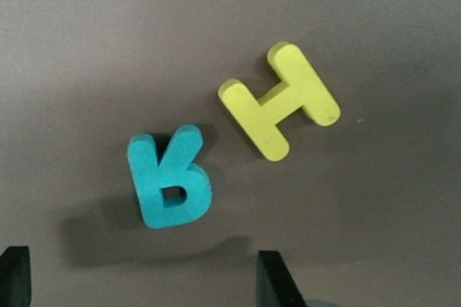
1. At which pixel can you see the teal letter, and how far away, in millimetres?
x=169, y=179, 149 millimetres
